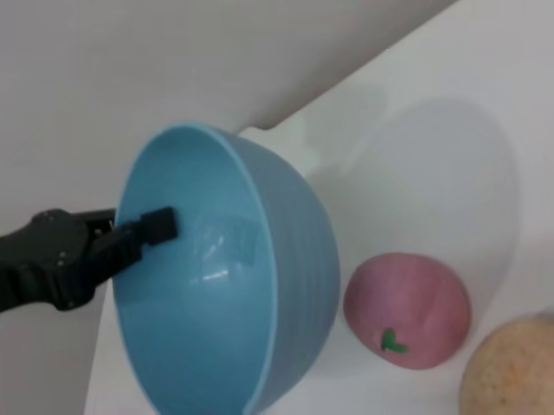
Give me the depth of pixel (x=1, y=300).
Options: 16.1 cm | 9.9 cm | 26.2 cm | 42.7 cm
26.2 cm
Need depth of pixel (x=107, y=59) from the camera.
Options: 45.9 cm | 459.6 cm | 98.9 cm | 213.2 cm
45.9 cm
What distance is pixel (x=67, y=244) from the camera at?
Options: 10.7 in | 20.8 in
10.7 in
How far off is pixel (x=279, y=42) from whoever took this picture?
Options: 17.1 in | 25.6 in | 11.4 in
17.1 in
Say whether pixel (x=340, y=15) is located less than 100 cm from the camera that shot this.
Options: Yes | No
Yes
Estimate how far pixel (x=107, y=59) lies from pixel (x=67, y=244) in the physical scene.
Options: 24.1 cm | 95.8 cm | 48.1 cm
24.1 cm
